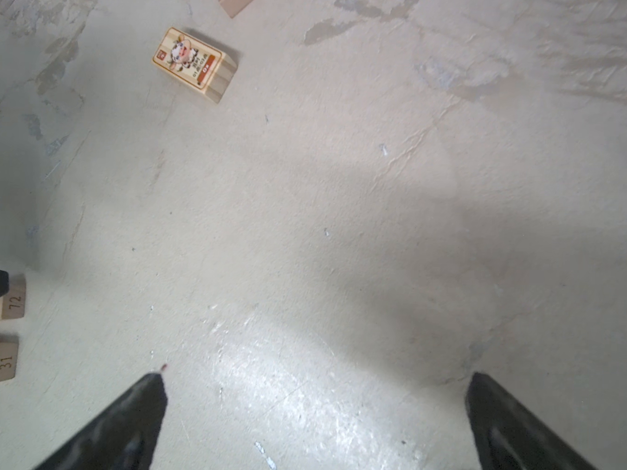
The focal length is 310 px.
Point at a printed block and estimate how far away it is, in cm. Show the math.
Pixel: (192, 62)
Endpoints: (183, 81), (206, 43)
Size in pixels = √((206 − 183)² + (81 − 43)²) = 44 px
Real size ≈ 2.8 cm
Distance from the camera = focal length × real size ÷ size in pixels = 310 × 2.8 ÷ 44 = 19.7 cm
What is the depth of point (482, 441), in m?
0.088
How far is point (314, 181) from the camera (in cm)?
18.4
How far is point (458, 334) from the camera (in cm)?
14.8
